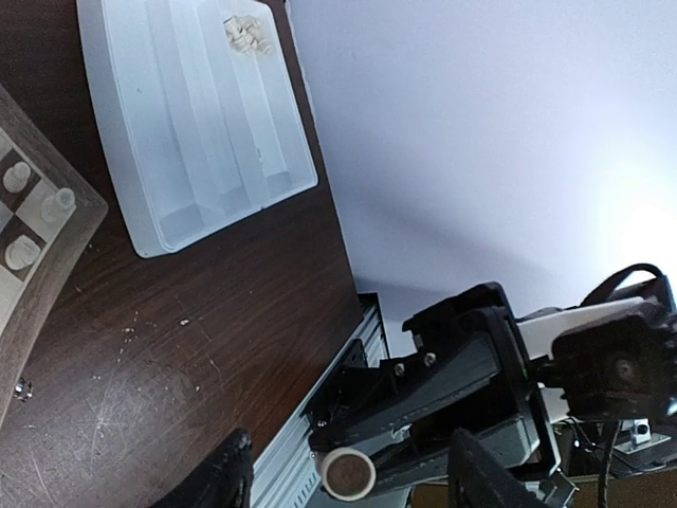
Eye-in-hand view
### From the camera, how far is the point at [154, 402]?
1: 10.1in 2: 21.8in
1: 10.1in

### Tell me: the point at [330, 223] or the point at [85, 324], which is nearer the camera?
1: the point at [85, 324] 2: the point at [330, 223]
1: the point at [85, 324]

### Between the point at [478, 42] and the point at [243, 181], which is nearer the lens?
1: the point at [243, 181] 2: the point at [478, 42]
1: the point at [243, 181]

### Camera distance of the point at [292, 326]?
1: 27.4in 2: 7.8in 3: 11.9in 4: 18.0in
4: 18.0in

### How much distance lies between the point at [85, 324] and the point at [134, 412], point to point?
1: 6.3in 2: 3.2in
2: 3.2in

